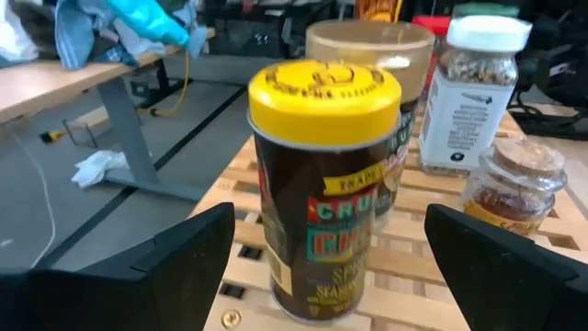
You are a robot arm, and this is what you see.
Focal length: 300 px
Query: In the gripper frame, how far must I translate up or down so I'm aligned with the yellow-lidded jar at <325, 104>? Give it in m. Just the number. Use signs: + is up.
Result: 0.044
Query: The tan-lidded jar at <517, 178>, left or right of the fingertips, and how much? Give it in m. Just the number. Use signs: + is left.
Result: -0.102
